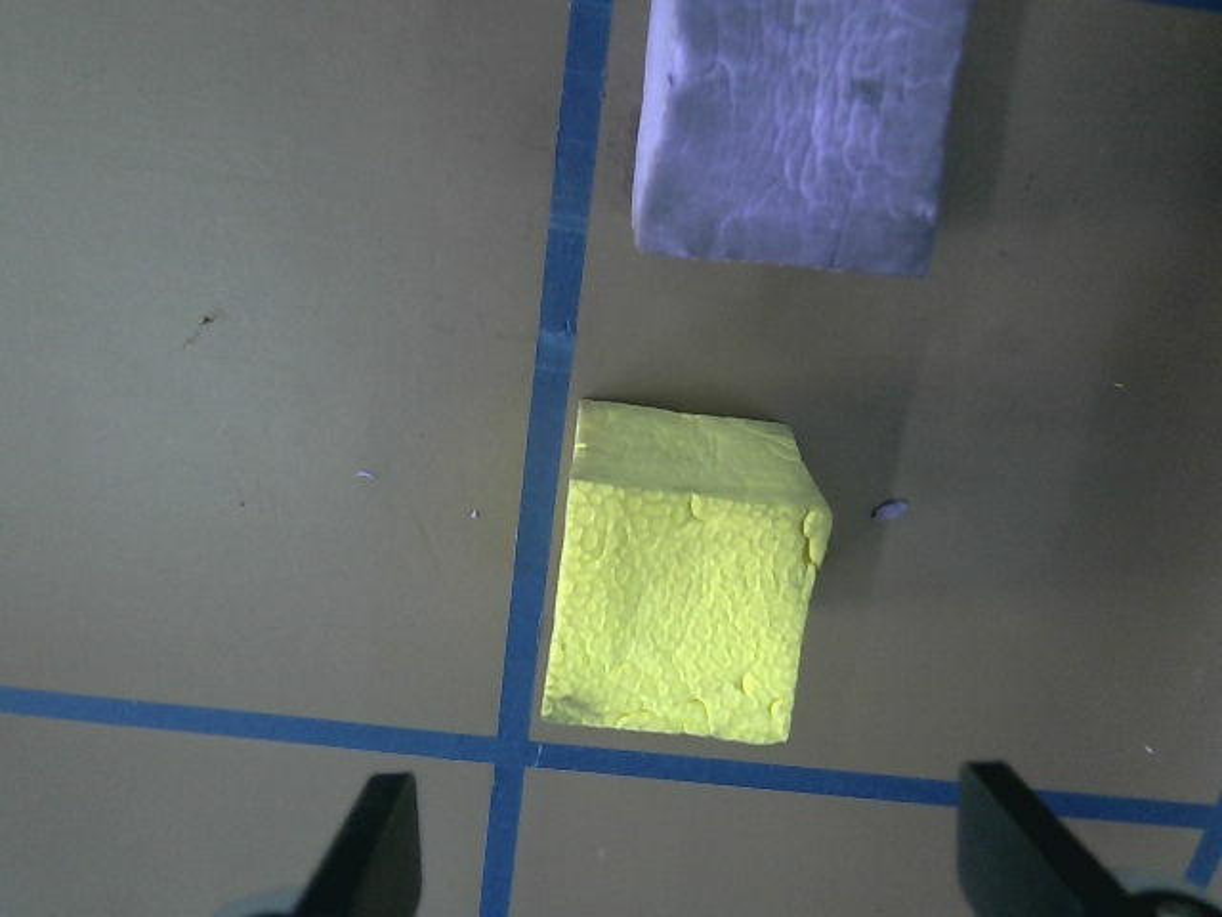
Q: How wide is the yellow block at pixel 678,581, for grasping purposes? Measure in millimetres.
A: About 56 millimetres, judging by the image.
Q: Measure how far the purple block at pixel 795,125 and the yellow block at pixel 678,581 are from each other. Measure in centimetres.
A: Roughly 9.5 centimetres.
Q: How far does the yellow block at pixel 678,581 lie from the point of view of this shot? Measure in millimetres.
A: The depth is 192 millimetres.
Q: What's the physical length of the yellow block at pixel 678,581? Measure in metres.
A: My estimate is 0.083 metres.
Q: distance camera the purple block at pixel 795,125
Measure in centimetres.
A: It's 16.3 centimetres away.
